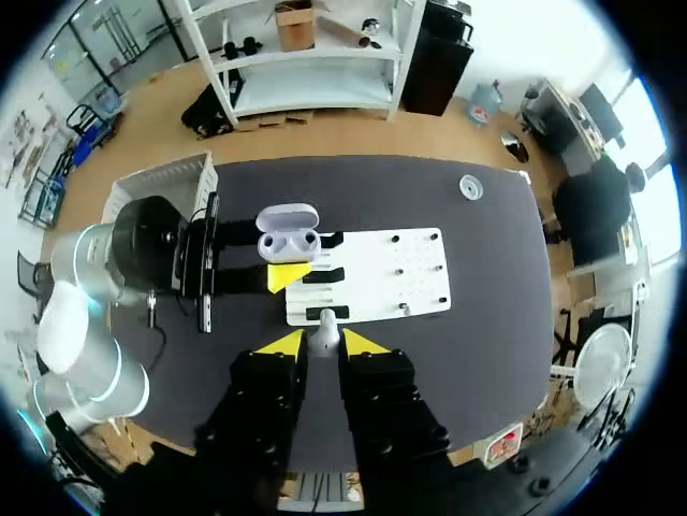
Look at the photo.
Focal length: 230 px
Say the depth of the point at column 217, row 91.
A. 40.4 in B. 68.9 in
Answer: A
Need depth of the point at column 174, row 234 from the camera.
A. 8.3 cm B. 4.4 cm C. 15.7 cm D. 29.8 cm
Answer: C
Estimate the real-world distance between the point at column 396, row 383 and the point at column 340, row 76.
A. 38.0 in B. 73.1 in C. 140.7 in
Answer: B
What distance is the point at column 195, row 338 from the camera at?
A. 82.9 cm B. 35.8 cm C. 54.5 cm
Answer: B
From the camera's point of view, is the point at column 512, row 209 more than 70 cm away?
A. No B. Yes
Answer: A
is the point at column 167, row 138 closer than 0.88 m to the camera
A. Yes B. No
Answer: B
